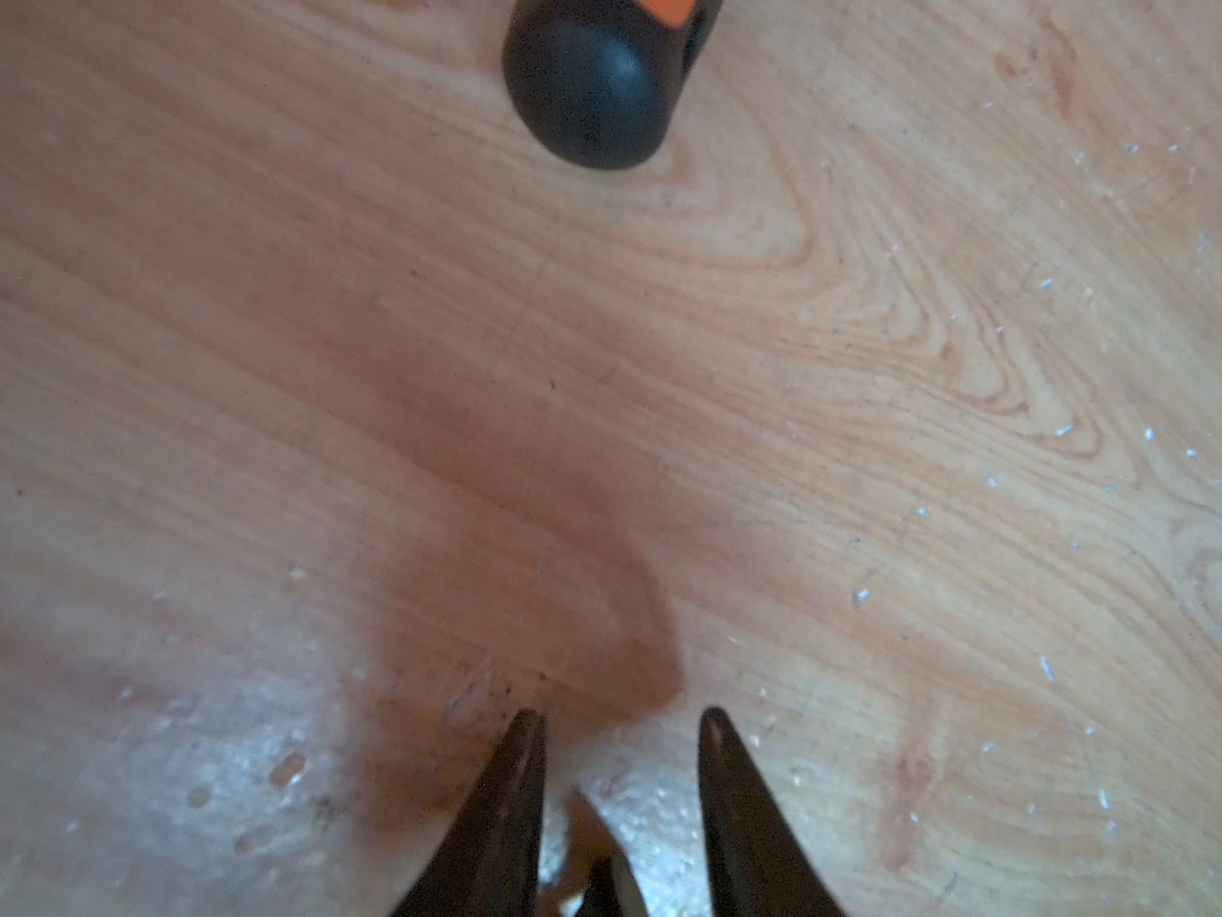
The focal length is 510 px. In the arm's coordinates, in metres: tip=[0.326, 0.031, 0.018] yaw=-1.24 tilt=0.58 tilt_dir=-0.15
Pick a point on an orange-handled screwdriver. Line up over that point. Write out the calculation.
Orange-handled screwdriver: at (590, 86)
Spot straight below the gripper: (613, 727)
Gap right in the picture ≈ -0.009 m
Gap up in the picture ≈ 0.099 m
Picture right, in the arm's axes = (cos(yaw), sin(yaw)) = (cos(-1.24), sin(-1.24)) = (0.325, -0.946)
Picture up, in the arm's axes = (-sin(yaw), cos(yaw)) = (0.946, 0.325)
Move = gap right × picture right + gap up × picture up = -0.009 × (0.325, -0.946) + 0.099 × (0.946, 0.325) = (0.091, 0.041) m
New position = tip + move = (0.326, 0.031) + (0.091, 0.041) = (0.417, 0.072) m
Distance to move = √(0.091² + 0.041²) = 0.100 m
Lined up to begin with (within 0.02 m)? 0.100 ≥ 0.02, so no
